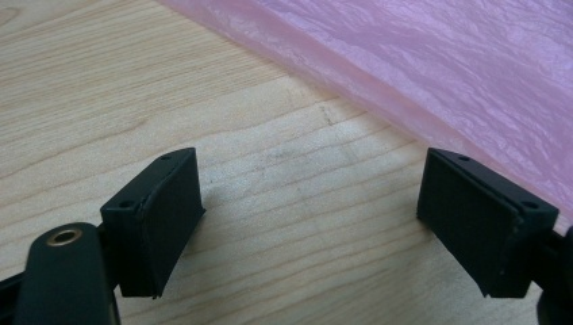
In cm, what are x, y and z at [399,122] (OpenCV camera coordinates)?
(4.6, -1.6, 11.9)

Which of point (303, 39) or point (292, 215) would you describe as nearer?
point (292, 215)

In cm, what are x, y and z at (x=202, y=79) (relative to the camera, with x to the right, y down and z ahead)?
(-3.7, -3.7, 12.8)

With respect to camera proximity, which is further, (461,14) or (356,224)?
(461,14)

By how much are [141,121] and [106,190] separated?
0.030m

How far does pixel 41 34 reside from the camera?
14.1cm

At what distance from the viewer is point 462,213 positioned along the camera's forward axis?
0.071m

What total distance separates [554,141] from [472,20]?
0.071 meters

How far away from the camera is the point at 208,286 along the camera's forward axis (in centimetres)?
9.1

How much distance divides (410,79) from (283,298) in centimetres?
10.4

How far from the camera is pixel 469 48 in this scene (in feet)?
0.453

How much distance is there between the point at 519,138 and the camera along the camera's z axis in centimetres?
11.6

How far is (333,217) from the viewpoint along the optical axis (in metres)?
0.101

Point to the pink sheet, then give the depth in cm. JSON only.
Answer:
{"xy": [434, 69], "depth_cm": 13.2}

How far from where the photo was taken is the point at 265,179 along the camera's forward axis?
0.352ft

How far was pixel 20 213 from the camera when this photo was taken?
0.101m

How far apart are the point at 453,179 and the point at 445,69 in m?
0.079

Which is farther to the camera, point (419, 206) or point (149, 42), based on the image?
point (149, 42)
